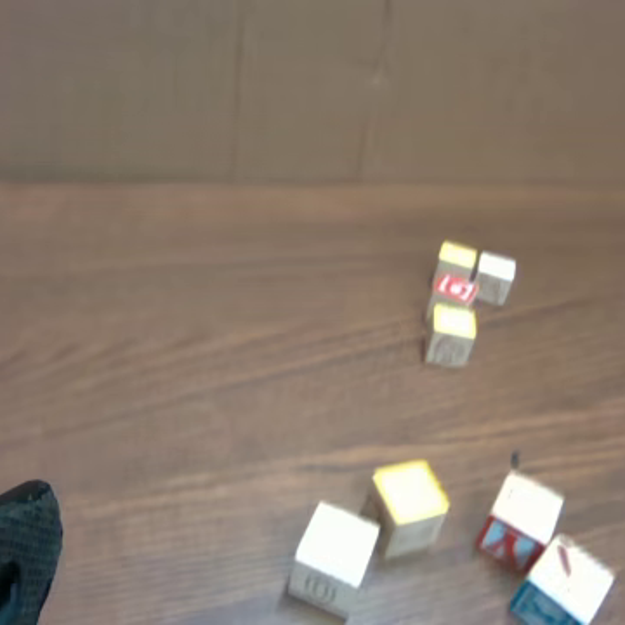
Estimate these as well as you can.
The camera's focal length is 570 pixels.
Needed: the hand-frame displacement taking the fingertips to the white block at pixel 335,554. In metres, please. left: 0.004, down: 0.131, forward: 0.104
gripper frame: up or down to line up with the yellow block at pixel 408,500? down
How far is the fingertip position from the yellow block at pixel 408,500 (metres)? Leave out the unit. 0.192
